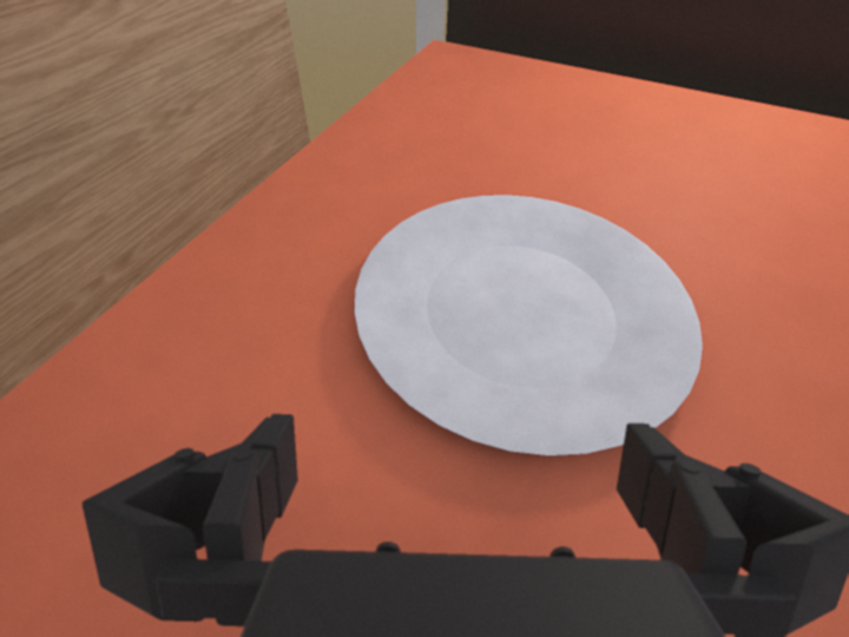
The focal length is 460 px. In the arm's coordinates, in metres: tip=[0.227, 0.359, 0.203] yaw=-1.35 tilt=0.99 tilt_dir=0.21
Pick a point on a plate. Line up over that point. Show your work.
Plate: at (527, 324)
Where the gripper would land if it went straight down: (441, 543)
Gap right in the image ~ 0.058 m
Gap up in the image ~ 0.138 m
Image right, in the arm's axes = (cos(yaw), sin(yaw)) = (cos(-1.35), sin(-1.35)) = (0.219, -0.976)
Image up, in the arm's axes = (-sin(yaw), cos(yaw)) = (0.976, 0.219)
Move = gap right * image right + gap up * image up = 0.058 * (0.219, -0.976) + 0.138 * (0.976, 0.219) = (0.147, -0.026) m
Target = tip + move = (0.227, 0.359) + (0.147, -0.026) = (0.374, 0.333) m
Length of the move = sqrt(0.147**2 + (-0.026)**2) = 0.149 m
Already lined up (within 0.02 m)? 0.149 >= 0.02, so no
